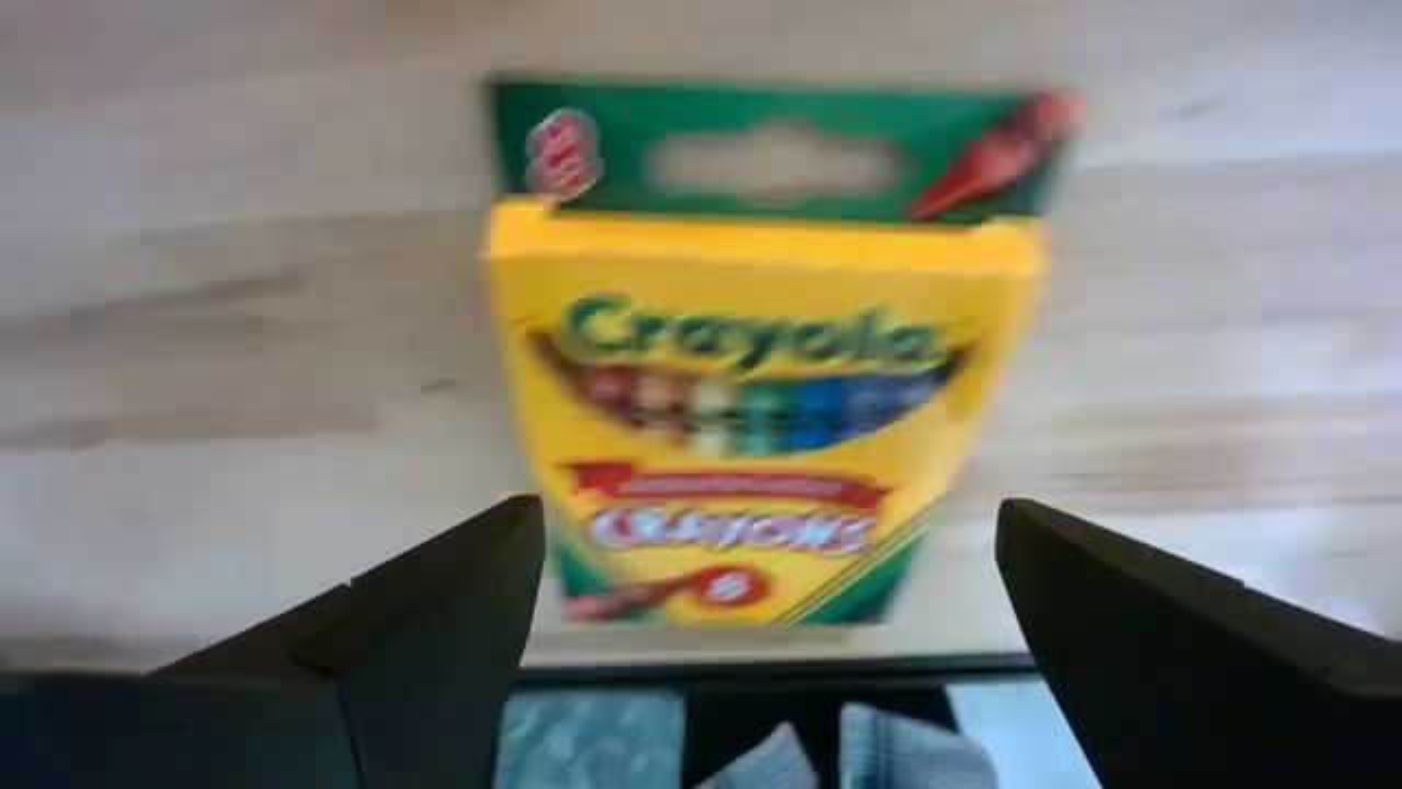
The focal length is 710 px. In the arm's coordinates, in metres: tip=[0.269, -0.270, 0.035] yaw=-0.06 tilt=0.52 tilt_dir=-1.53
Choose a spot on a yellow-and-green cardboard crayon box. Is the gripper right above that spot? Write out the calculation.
Yellow-and-green cardboard crayon box: at (763, 410)
Where the gripper would land: (766, 481)
Error right in the image ≈ -0.001 m
Error up in the image ≈ 0.017 m
Image right, in the arm's axes = (cos(yaw), sin(yaw)) = (cos(-0.06), sin(-0.06)) = (0.998, -0.060)
Image up, in the arm's axes = (-sin(yaw), cos(yaw)) = (0.060, 0.998)
Move = error right · image right + error up · image up = -0.001 · (0.998, -0.060) + 0.017 · (0.060, 0.998) = (0.000, 0.017) m
Goal = tip + move = (0.269, -0.270) + (0.000, 0.017) = (0.269, -0.253) m
Length of the move = √(0.000² + 0.017²) = 0.017 m
Lined up (within 0.02 m)? 0.017 < 0.02, so yes
